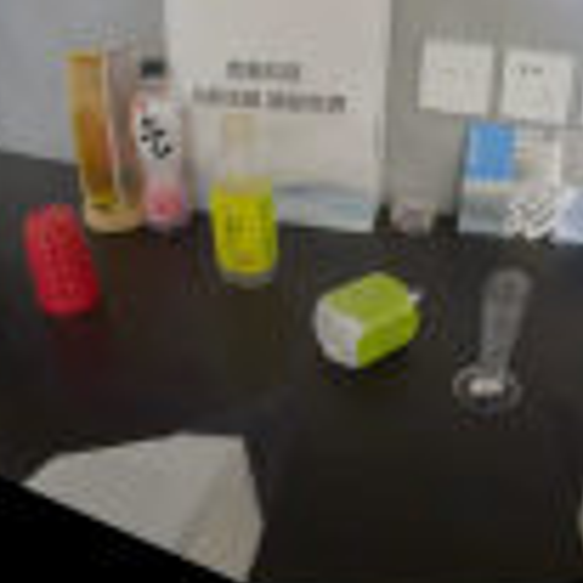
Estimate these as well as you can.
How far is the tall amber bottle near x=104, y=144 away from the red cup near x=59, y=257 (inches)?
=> 7.4
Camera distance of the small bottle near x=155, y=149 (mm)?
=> 538
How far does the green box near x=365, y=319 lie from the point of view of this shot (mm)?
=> 379
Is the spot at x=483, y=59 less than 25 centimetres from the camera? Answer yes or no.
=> no
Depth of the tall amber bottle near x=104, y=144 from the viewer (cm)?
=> 55.8
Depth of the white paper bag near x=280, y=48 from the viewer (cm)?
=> 48.7
